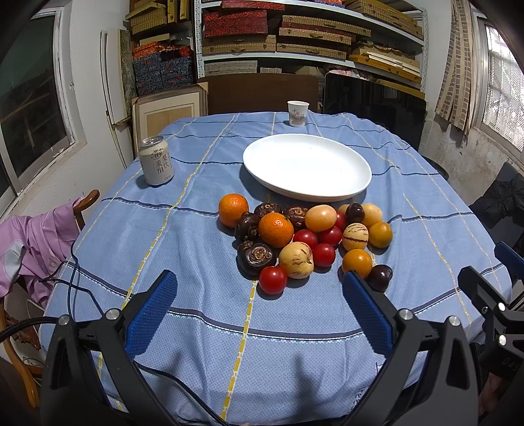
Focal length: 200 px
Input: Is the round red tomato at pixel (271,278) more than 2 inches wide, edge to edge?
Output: No.
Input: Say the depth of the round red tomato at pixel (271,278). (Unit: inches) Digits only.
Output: 7.8
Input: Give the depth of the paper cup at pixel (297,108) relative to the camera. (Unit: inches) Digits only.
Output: 22.8
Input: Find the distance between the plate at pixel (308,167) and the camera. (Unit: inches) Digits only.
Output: 15.9
